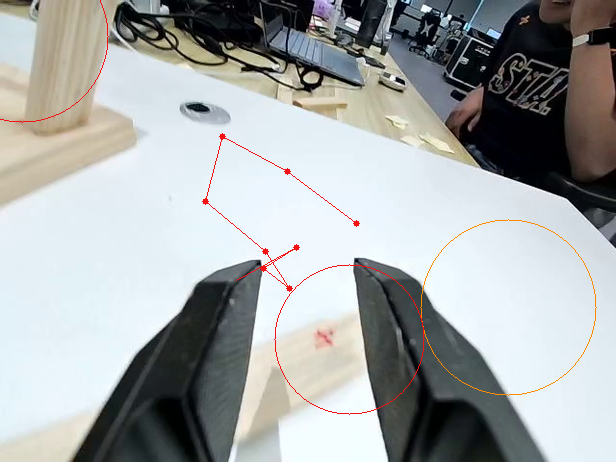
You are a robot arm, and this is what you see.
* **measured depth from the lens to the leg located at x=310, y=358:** 17 centimetres
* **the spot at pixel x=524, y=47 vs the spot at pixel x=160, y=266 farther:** the spot at pixel x=524, y=47
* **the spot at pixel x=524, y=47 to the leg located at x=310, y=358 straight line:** 104 centimetres
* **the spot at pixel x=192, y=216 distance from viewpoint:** 22 centimetres
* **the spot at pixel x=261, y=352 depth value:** 16 centimetres
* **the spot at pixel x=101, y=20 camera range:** 19 centimetres
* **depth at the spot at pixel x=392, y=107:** 68 centimetres
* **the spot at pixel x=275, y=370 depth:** 16 centimetres
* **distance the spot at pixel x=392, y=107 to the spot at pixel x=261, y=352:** 68 centimetres
